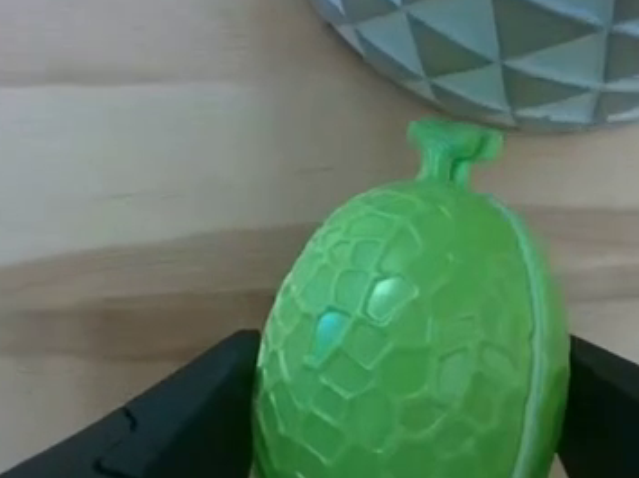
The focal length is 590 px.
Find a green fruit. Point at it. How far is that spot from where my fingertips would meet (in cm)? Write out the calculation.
Where the fingertips would meet: at (416, 356), depth ≈ 10.9 cm
Green fruit: at (412, 394), depth ≈ 8.0 cm
Forward = object depth − fingertip depth = 8.0 − 10.9 = -2.9 cm
Right of the fingertips ≈ -0.3 cm
Down from the fingertips ≈ 0.0 cm
Straight-line distance = √(forward² + right² + down²) = √((-2.9)² + (-0.3)² + 0.0²) = 2.9 cm
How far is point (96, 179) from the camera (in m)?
0.121
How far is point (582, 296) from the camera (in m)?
0.130
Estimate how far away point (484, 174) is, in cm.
13.1
